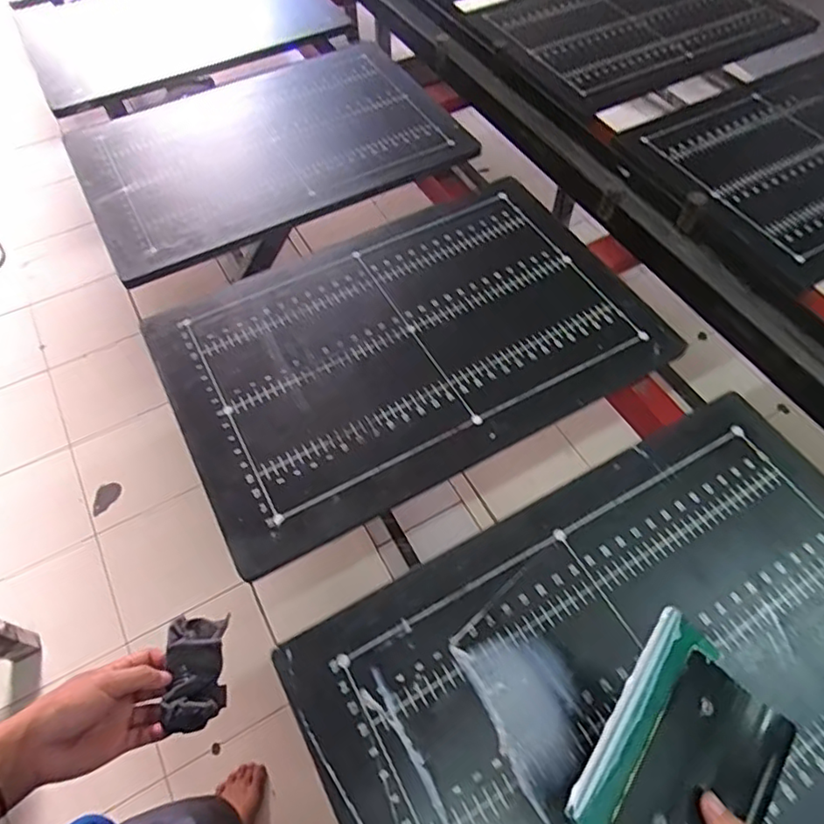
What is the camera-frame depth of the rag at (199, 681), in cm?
56.3
